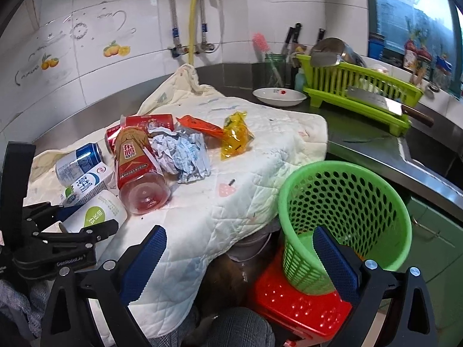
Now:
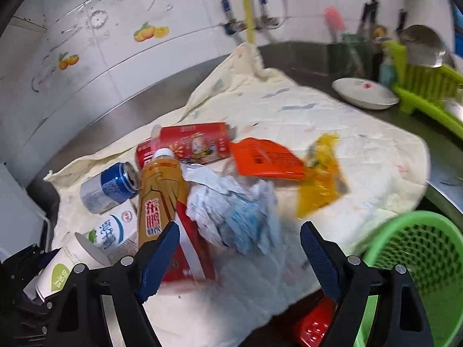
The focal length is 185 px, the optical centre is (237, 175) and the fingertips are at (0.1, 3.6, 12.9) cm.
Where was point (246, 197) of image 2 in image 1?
[187, 137]
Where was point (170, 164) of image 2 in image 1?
[138, 129]
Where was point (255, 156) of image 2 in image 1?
[192, 121]
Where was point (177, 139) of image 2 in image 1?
[138, 122]
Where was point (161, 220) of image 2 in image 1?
[136, 150]
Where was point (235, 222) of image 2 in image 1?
[181, 148]
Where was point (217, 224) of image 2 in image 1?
[170, 150]
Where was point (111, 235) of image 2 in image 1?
[88, 183]
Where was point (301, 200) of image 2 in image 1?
[224, 151]
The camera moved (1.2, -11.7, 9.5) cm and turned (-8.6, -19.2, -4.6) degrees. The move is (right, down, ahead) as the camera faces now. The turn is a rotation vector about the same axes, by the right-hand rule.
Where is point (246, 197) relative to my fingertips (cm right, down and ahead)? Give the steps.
Same point in image 1: (187, 137)
Lens distortion: small
Without the rotation = (187, 137) rotated by (8.6, 19.2, 4.6) degrees = (254, 107)
Disparity in y = 107 - 197 = -90 px
Pixels from centre = 107 - 175 = -68 px
Depth = (focal length × move down - pixels from centre × move ahead) / disparity = (185 × (-11.7) - (-68) × 9.5) / (-90) = (-2164.5 - (-646)) / (-90) = -1518.5 / (-90) = 16.9 cm
Right of the camera = (x - centre x) × depth / focal length = (246 - 237) × 16.9 / 185 = 0.8 cm
Down from the camera = (y - centre y) × depth / focal length = (197 - 175) × 16.9 / 185 = 2.0 cm
Offset = (right, down, depth) - fingertips = (0.8, 2.0, 16.9) - (0.1, 3.6, 12.9) = (0.7, -1.6, 4.0) cm
Between the fingers? no
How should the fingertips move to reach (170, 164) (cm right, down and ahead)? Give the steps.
Same point in image 1: (138, 129)
Lens distortion: too large to triangulate
Depth ≈ 19.9 cm
Right of the camera ≈ -7.6 cm
Down from the camera ≈ -1.3 cm
Offset = (right, down, depth) - fingertips = (-7.6, -1.3, 19.9) - (0.1, 3.6, 12.9) = (-7.7, -4.9, 7.0) cm
Between the fingers? no
